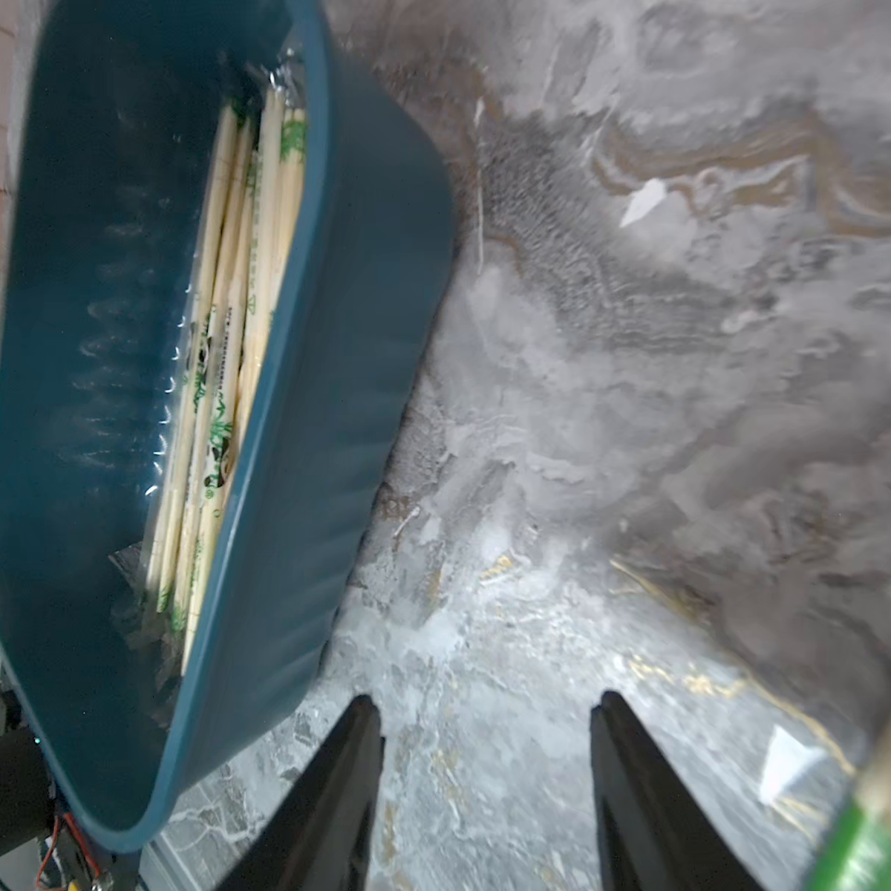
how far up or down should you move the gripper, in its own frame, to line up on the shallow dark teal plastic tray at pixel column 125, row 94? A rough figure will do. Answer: 11 cm up
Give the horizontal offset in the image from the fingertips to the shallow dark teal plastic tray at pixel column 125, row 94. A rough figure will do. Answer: 13 cm left
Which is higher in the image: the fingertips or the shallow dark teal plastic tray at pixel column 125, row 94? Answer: The shallow dark teal plastic tray at pixel column 125, row 94
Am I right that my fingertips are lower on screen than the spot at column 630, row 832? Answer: No
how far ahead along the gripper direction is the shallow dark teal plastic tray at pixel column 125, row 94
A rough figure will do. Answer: About 15 cm
